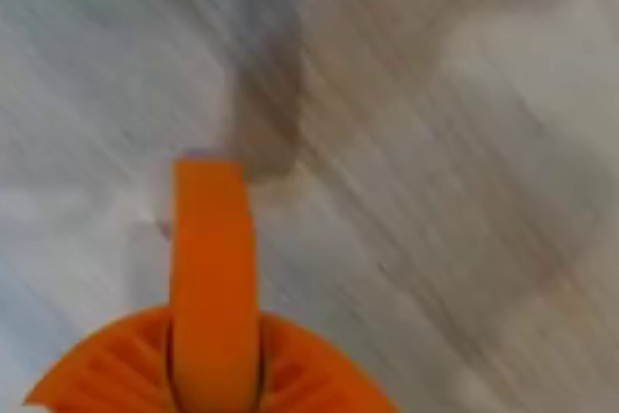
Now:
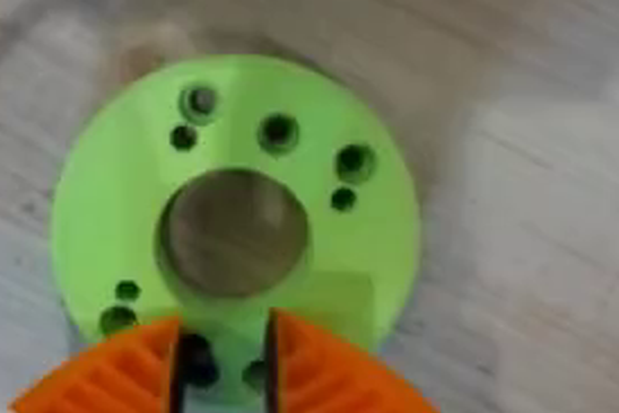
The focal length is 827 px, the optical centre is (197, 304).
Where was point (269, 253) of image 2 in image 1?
out of view
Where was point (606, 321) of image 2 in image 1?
[429, 51]
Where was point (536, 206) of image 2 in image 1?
out of view
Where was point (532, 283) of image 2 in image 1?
out of view
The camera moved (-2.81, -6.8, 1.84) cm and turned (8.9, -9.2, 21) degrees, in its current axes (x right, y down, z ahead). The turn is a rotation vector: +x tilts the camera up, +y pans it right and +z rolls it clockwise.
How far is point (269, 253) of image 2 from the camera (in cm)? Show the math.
In image 1: out of view, so can't triangulate
Depth ≈ 21.4 cm
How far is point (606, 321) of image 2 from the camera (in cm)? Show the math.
In image 1: (429, 51)
Lens distortion: small
Corrected for the turn = (429, 51) rotated by (-8.9, 9.2, -21) degrees = (477, 85)
Disparity in y = 85 - 321 = -236 px
Pixels from centre = 85 - 304 = -219 px
Depth = (focal length · move down - pixels from centre · move ahead) / disparity = (827 · (-6.8) - (-219) · 1.84) / (-236) = (-5623.6 - (-402.96)) / (-236) = -5220.64 / (-236) = 22.1 cm
